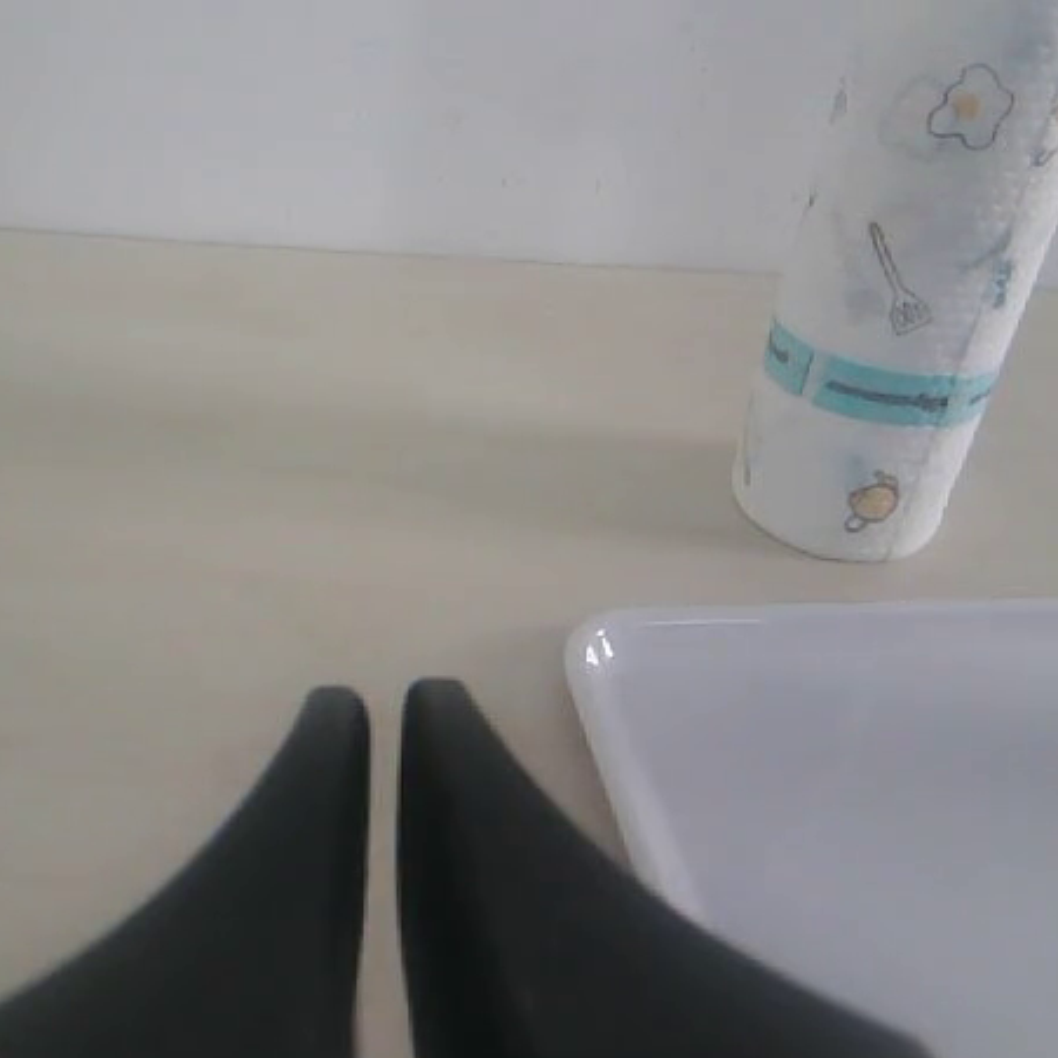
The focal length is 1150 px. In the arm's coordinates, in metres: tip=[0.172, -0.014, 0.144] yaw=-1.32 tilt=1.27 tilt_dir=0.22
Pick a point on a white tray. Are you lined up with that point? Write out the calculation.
White tray: pixel (906, 801)
Where the gripper would land if lowered straight down: below the picture
Offset right in the picture ≈ 0.161 m
Offset up in the picture ≈ 0.138 m
Picture right, in the arm's axes = (cos(yaw), sin(yaw)) = (cos(-1.32), sin(-1.32)) = (0.248, -0.969)
Picture up, in the arm's axes = (-sin(yaw), cos(yaw)) = (0.969, 0.248)
Move = offset right × picture right + offset up × picture up = 0.161 × (0.248, -0.969) + 0.138 × (0.969, 0.248) = (0.174, -0.122) m
New position = tip + move = (0.172, -0.014) + (0.174, -0.122) = (0.346, -0.136) m
Length of the move = √(0.174² + (-0.122)²) = 0.213 m
Lined up (within 0.02 m)? 0.213 ≥ 0.02, so no
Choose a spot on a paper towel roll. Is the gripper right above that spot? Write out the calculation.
Paper towel roll: pixel (906, 282)
Where the gripper would land if lowered straight down: below the picture
Offset right in the picture ≈ 0.179 m
Offset up in the picture ≈ 0.280 m
Picture right, in the arm's axes = (cos(yaw), sin(yaw)) = (cos(-1.32), sin(-1.32)) = (0.248, -0.969)
Picture up, in the arm's axes = (-sin(yaw), cos(yaw)) = (0.969, 0.248)
Move = offset right × picture right + offset up × picture up = 0.179 × (0.248, -0.969) + 0.280 × (0.969, 0.248) = (0.316, -0.104) m
New position = tip + move = (0.172, -0.014) + (0.316, -0.104) = (0.488, -0.118) m
Length of the move = √(0.316² + (-0.104)²) = 0.333 m
Lined up (within 0.02 m)? 0.333 ≥ 0.02, so no
